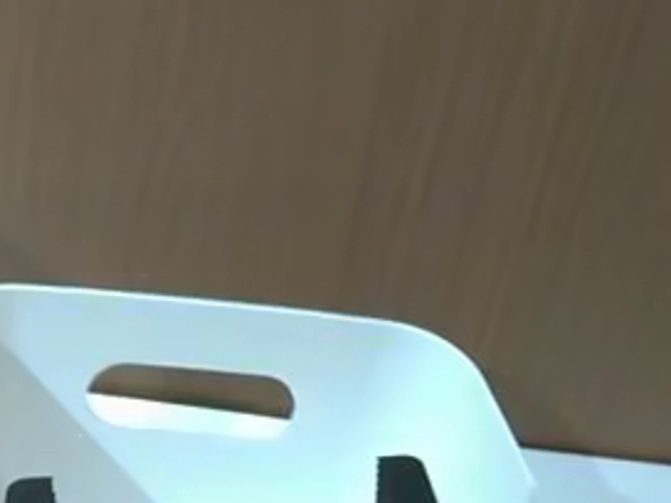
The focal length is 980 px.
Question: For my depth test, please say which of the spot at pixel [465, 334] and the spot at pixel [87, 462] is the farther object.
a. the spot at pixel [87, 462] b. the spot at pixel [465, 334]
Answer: b

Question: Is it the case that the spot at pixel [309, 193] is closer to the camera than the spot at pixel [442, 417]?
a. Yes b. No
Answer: b

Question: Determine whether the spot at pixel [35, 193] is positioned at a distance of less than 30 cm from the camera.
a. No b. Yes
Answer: a

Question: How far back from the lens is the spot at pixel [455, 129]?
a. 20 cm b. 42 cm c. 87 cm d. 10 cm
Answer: b

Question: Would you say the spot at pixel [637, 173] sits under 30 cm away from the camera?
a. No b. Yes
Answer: a

